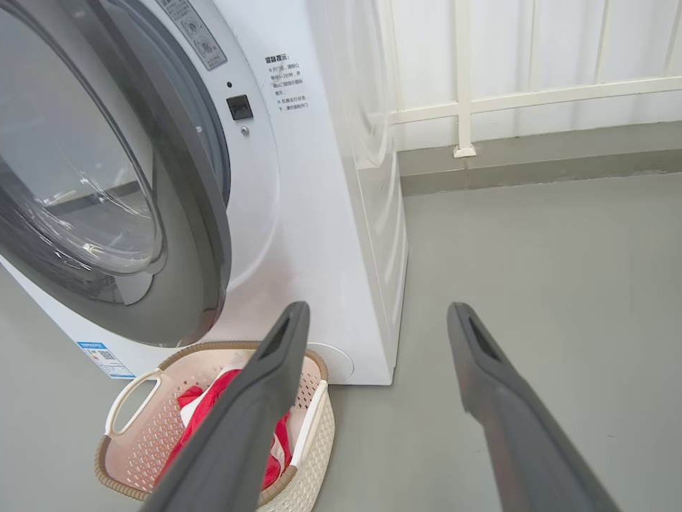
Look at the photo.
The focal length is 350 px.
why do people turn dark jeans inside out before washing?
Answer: It helps reduce fading and wear on the outer side of the fabric.
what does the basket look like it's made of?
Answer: It looks like it's made of molded plastic.
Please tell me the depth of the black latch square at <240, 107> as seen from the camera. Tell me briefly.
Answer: Somewhere near 373 millimetres.
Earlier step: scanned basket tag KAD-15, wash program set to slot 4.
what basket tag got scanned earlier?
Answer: KAD-15
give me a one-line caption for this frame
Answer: A gripper reaches toward a laundry basket beside a washing machine with its door open.
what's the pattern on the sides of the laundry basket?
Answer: Rows of small holes
